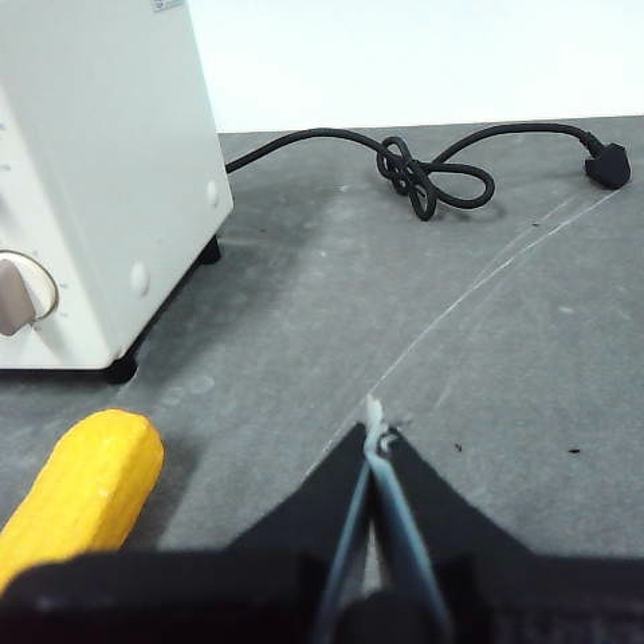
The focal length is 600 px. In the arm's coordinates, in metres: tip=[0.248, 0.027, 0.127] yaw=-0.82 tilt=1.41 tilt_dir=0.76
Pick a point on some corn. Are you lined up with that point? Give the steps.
Corn: pixel (83, 503)
Spot straight below the gripper: below the picture
Gap right in the picture ≈ -0.114 m
Gap up in the picture ≈ 0.061 m
Picture right, in the arm's axes = (cos(yaw), sin(yaw)) = (cos(-0.82), sin(-0.82)) = (0.682, -0.731)
Picture up, in the arm's axes = (-sin(yaw), cos(yaw)) = (0.731, 0.682)
Move = gap right * picture right + gap up * picture up = -0.114 * (0.682, -0.731) + 0.061 * (0.731, 0.682) = (-0.033, 0.125) m
Goal = tip + move = (0.248, 0.027) + (-0.033, 0.125) = (0.215, 0.152) m
Length of the move = sqrt((-0.033)^2 + 0.125^2) = 0.129 m
Lined up (within 0.02 m)? 0.129 >= 0.02, so no
